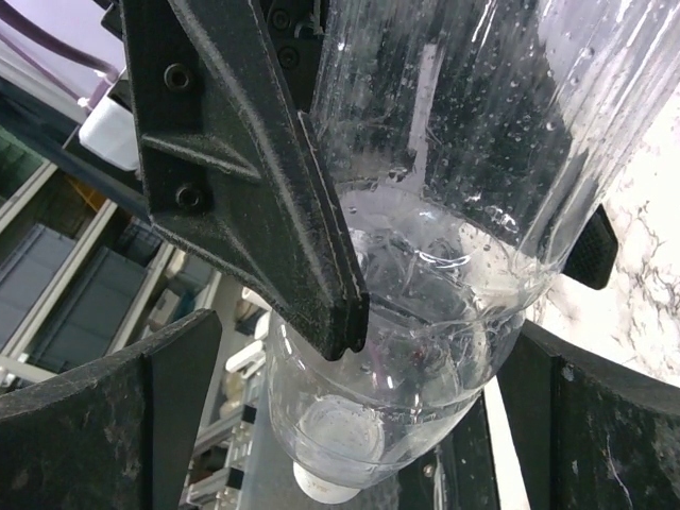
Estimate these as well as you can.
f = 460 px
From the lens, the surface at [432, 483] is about 463 millimetres away.
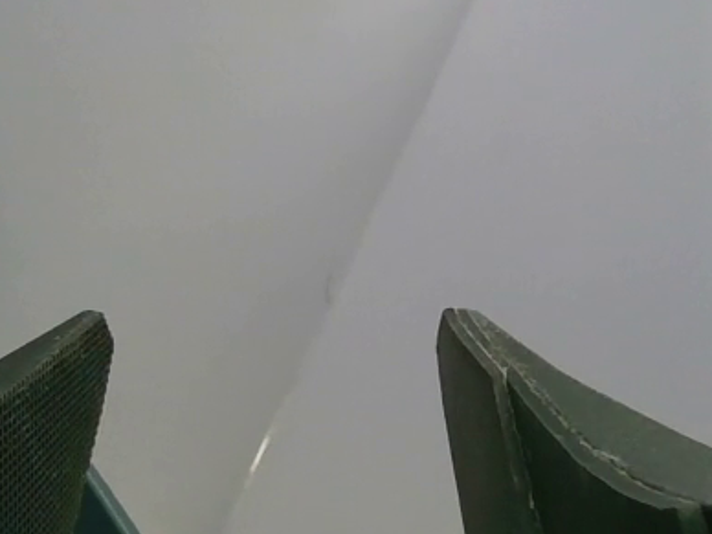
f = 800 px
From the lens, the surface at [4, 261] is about 561 millimetres away.
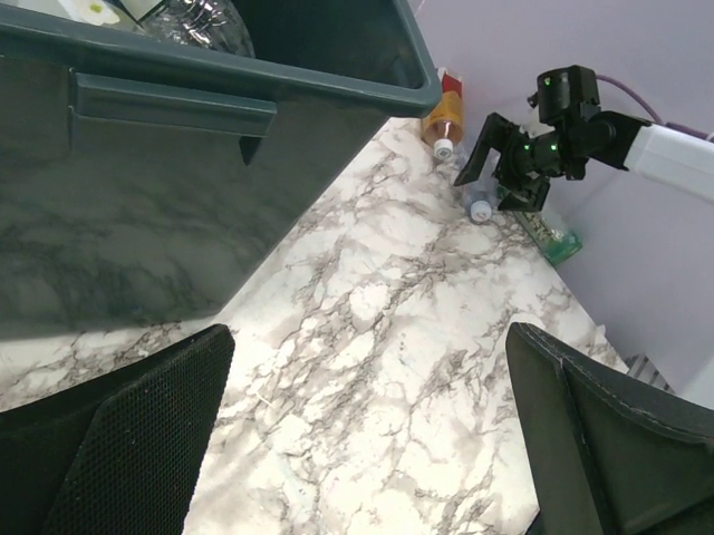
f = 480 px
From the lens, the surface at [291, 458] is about 474 millimetres away.
